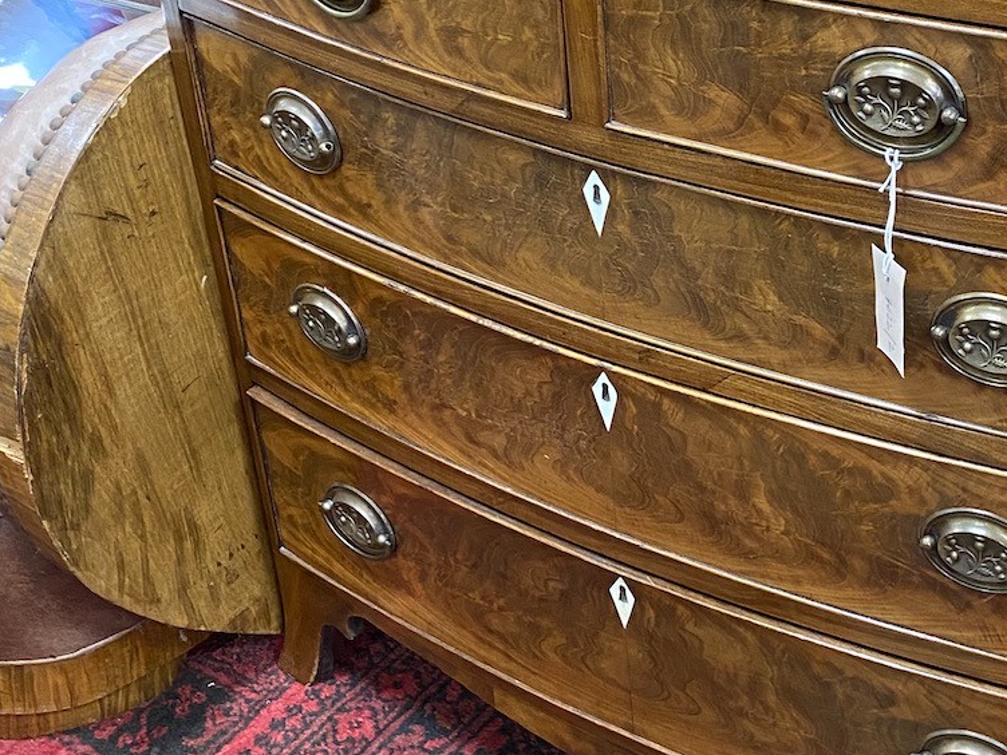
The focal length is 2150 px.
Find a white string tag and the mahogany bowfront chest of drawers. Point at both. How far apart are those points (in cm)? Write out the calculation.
White string tag: at (889, 276), depth ≈ 145.7 cm
Mahogany bowfront chest of drawers: at (687, 205), depth ≈ 153.3 cm
Offset in the image plane ≈ 15.0 cm
Depth offset = 153.3 − 145.7 = 7.6 cm
Straight-line distance = √(offset in the image plane² + depth offset²) = √(15.0² + 7.6²) = 16.8 cm
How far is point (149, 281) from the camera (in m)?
1.91
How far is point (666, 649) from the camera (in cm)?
176.9
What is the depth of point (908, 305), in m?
1.48
